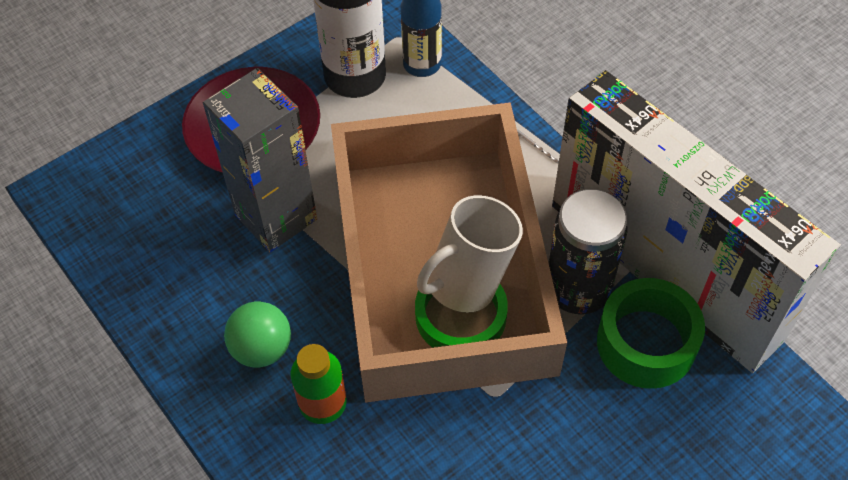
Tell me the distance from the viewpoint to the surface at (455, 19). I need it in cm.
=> approximately 244.0cm
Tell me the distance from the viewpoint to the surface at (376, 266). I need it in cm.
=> approximately 118.8cm
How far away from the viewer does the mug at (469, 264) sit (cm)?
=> approximately 105.8cm
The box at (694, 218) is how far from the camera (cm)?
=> approximately 102.9cm
